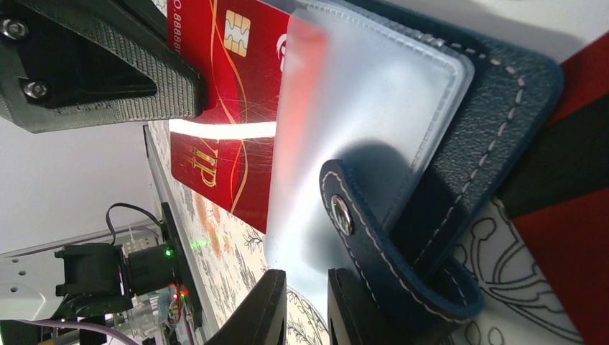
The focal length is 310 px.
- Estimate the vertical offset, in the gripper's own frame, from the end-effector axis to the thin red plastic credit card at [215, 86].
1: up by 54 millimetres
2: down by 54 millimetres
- 1
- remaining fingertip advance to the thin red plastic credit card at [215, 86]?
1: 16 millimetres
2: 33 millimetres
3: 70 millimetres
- 2
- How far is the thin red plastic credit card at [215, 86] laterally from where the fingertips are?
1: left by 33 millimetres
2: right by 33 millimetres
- 1
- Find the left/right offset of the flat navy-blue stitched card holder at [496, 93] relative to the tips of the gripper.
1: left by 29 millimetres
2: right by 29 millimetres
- 2
